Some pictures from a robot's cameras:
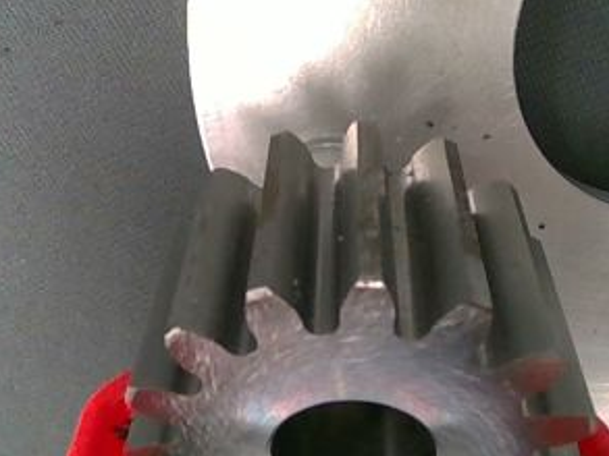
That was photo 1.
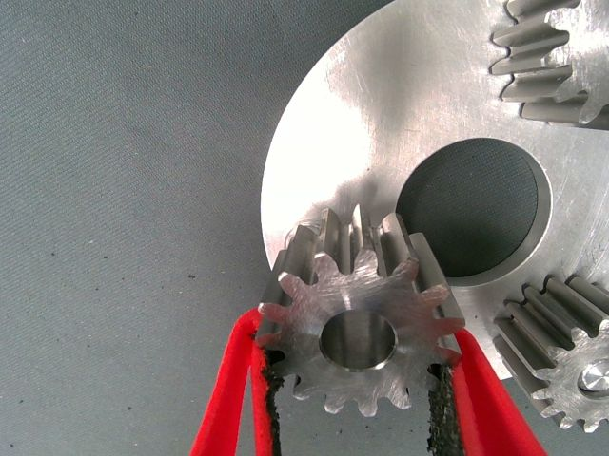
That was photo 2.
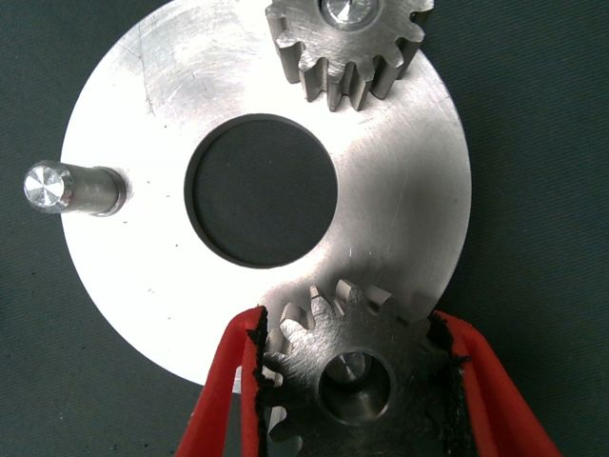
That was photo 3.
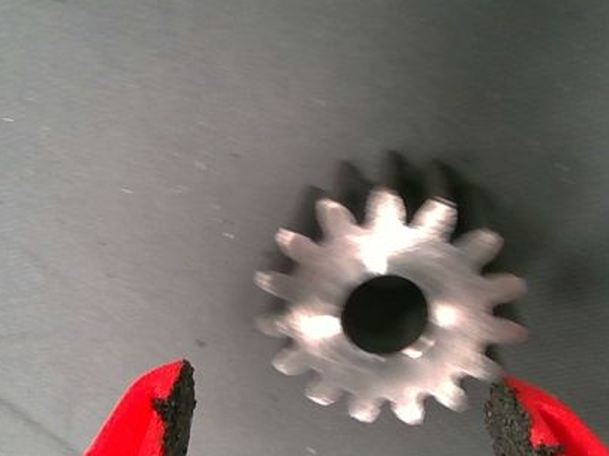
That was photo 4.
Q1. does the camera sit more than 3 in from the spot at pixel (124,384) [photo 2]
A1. yes

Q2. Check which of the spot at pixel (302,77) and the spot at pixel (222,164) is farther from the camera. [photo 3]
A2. the spot at pixel (222,164)

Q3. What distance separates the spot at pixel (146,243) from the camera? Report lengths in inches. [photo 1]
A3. 4.9 in

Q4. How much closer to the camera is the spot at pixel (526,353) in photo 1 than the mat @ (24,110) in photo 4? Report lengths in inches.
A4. 1.7 in

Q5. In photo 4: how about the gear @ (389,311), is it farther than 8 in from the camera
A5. no

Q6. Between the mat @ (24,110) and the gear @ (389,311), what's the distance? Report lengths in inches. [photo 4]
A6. 3.2 in

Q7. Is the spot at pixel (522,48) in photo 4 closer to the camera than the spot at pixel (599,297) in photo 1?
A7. yes

